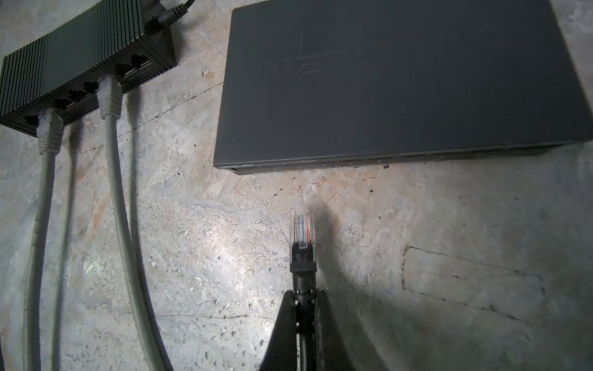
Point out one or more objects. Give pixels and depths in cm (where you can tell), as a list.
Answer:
- smaller black hub [80, 64]: 15.2 cm
- clear plug [301, 231]

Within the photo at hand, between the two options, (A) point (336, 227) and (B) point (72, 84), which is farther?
(B) point (72, 84)

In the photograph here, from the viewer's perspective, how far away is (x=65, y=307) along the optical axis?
0.135 meters

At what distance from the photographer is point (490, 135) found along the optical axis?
3.30 inches

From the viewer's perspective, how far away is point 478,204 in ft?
0.326

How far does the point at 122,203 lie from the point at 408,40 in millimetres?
192

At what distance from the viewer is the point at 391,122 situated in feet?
0.308

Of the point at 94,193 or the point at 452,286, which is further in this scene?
the point at 94,193

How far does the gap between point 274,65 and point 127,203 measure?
0.442 feet

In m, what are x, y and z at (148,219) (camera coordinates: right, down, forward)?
(-0.104, 0.023, 0.139)

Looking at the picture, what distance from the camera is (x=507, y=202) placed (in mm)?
97

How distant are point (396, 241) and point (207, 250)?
106mm

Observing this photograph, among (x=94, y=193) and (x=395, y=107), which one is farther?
(x=94, y=193)

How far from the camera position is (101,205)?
150mm

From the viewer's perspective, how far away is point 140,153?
155 mm

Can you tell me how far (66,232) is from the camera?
15.1 centimetres

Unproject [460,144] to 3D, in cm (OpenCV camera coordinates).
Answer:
(6.3, -1.5, 8.5)

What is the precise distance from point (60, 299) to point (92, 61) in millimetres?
154
